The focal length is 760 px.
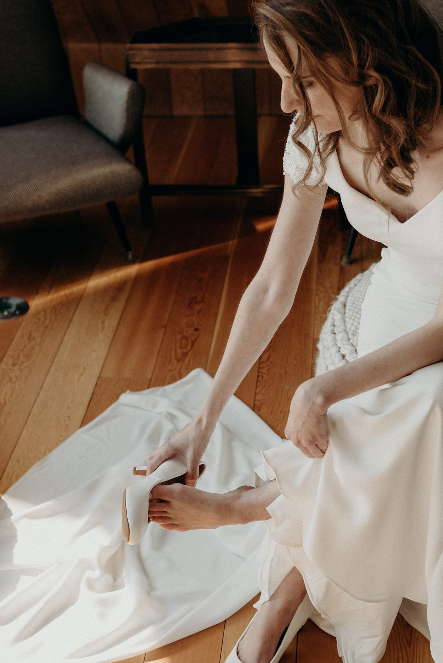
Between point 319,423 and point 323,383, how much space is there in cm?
7

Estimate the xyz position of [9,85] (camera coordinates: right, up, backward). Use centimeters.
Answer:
(-74, 86, -270)

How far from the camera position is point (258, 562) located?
1.54 meters

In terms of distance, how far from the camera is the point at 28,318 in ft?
7.77

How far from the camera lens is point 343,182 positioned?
141 cm

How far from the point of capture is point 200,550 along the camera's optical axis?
1616 mm

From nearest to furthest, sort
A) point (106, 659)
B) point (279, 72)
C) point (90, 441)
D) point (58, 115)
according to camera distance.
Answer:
point (279, 72) → point (106, 659) → point (90, 441) → point (58, 115)

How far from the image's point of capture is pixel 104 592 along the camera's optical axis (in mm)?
1539

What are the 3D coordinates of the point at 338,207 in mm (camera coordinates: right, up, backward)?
(423, 449, -2741)

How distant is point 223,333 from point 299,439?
42.0 inches

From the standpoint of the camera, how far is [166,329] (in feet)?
7.48

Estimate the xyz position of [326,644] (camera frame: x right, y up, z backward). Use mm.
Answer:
(198, -590, -1436)

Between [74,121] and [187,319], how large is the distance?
907mm

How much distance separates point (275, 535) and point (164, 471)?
0.22 m

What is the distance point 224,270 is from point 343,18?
147 centimetres

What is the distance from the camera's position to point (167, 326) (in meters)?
2.29

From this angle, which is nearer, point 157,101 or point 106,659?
point 106,659

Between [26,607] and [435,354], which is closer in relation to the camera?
[435,354]

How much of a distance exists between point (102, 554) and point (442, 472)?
77 cm

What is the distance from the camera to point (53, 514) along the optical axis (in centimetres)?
171

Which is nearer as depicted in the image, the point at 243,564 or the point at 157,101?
the point at 243,564

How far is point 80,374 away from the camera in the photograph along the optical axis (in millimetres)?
2133

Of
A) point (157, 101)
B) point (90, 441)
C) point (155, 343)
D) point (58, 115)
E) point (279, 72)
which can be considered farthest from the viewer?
point (157, 101)
